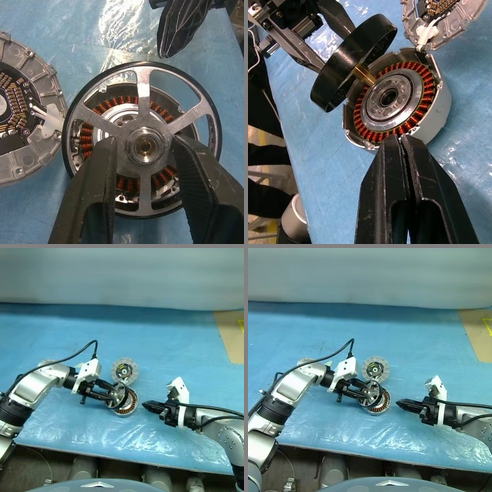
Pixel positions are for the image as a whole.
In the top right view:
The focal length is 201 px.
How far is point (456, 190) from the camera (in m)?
0.064
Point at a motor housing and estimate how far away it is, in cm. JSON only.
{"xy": [392, 99], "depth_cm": 15.8}
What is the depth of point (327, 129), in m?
0.232
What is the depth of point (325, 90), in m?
0.123
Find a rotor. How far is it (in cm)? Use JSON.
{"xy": [354, 55], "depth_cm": 11.7}
